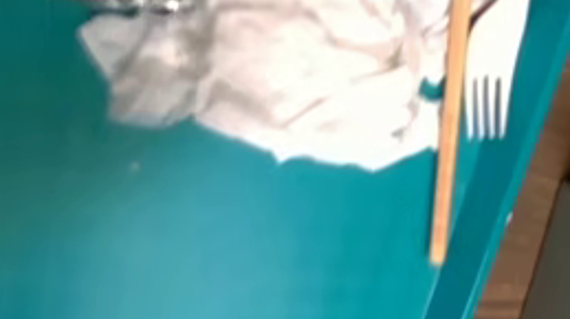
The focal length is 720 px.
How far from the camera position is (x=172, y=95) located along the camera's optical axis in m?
0.254

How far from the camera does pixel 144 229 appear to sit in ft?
0.971

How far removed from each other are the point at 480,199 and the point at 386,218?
0.042 metres

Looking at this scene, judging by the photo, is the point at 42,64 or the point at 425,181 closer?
the point at 42,64

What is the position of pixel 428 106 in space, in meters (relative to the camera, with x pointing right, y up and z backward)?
(0.058, 0.021, -0.284)

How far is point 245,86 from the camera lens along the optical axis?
0.241 metres

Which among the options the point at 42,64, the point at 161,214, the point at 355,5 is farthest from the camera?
the point at 161,214

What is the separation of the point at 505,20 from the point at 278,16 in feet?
0.312

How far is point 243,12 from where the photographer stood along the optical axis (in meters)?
0.229

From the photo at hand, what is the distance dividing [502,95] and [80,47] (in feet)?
0.531

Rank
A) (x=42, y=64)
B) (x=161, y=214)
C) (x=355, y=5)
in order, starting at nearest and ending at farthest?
(x=355, y=5) < (x=42, y=64) < (x=161, y=214)

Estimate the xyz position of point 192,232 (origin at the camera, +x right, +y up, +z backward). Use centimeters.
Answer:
(-3.8, -3.0, -29.9)

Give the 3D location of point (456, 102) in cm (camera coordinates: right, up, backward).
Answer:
(6.8, 2.3, -28.0)

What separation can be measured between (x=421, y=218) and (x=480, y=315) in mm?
71

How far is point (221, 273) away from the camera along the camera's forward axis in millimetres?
309

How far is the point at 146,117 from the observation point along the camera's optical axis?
0.259m

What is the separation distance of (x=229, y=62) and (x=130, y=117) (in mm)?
46

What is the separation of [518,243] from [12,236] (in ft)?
0.723

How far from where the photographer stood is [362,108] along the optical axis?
249mm

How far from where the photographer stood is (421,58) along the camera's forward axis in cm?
26.4

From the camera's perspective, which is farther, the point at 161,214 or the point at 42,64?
the point at 161,214

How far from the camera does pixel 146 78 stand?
25.4 centimetres

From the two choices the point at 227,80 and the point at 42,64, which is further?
the point at 42,64
